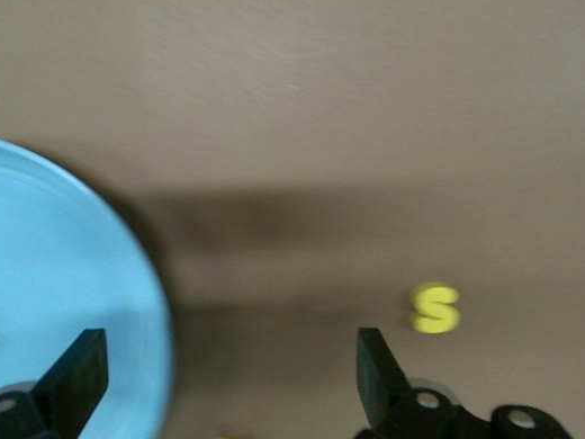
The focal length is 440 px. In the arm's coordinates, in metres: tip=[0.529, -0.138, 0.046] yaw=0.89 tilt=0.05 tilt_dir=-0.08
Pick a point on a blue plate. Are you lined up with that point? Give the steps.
Blue plate: pixel (10, 248)
Spot straight below the gripper: (236, 283)
Error right in the image ≈ -0.108 m
Error up in the image ≈ 0.023 m
Image right, in the arm's axes = (cos(yaw), sin(yaw)) = (cos(0.89), sin(0.89)) = (0.629, 0.777)
Image up, in the arm's axes = (-sin(yaw), cos(yaw)) = (-0.777, 0.629)
Move = error right × image right + error up × image up = -0.108 × (0.629, 0.777) + 0.023 × (-0.777, 0.629) = (-0.086, -0.069) m
Goal = tip + move = (0.529, -0.138) + (-0.086, -0.069) = (0.443, -0.207) m
Distance to move = √((-0.086)² + (-0.069)²) = 0.110 m
Lined up (within 0.02 m)? 0.110 ≥ 0.02, so no
